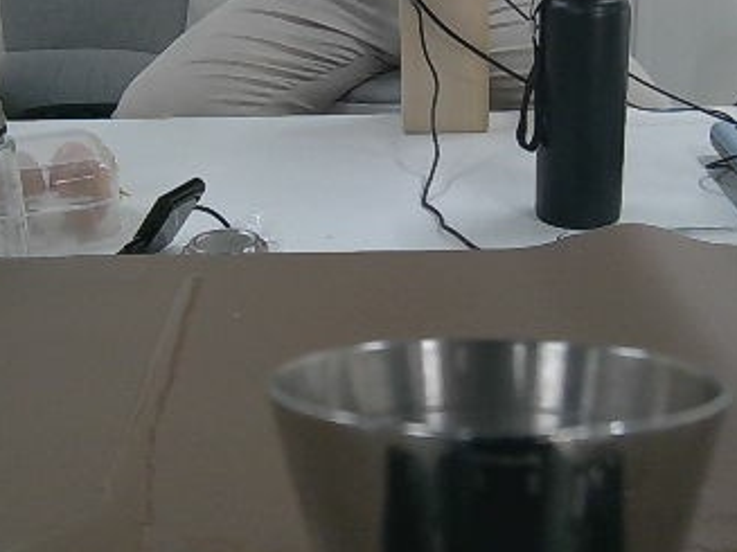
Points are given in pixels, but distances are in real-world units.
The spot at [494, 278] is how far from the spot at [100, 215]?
44.7 cm.
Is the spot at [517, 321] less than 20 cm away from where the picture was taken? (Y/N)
N.
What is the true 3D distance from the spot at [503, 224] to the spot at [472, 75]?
28.6 cm.
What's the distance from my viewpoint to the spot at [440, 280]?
49.5 cm.
